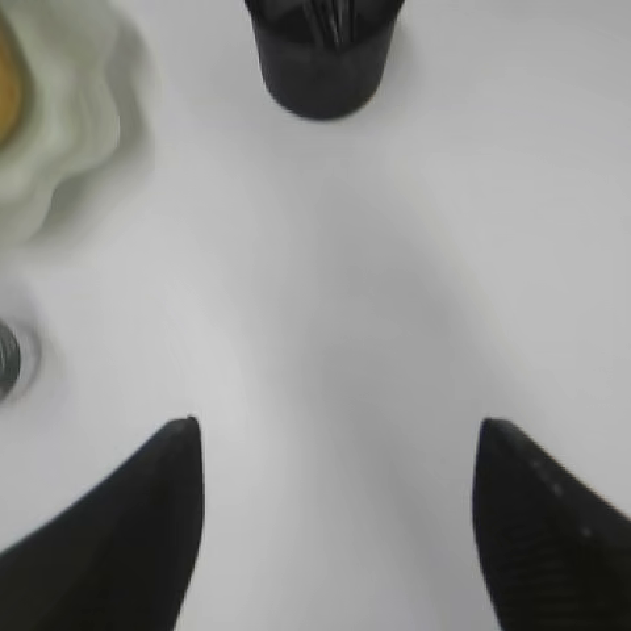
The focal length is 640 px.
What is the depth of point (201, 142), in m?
0.400
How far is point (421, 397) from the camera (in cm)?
38.8
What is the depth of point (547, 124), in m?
0.405
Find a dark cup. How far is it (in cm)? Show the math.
Pixel: (318, 82)
Edges: (259, 59), (385, 59)
Size in pixels = 385 − 259 = 126 px
True size ≈ 7.0 cm
Depth = focal length × true size / size in pixels = 640 × 7.0 / 126 = 35.6 cm
